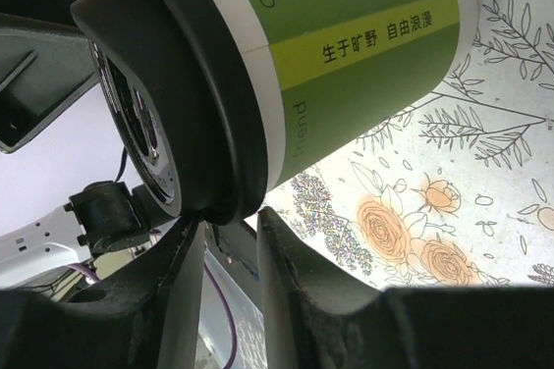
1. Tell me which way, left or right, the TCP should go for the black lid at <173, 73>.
I'm going with left.
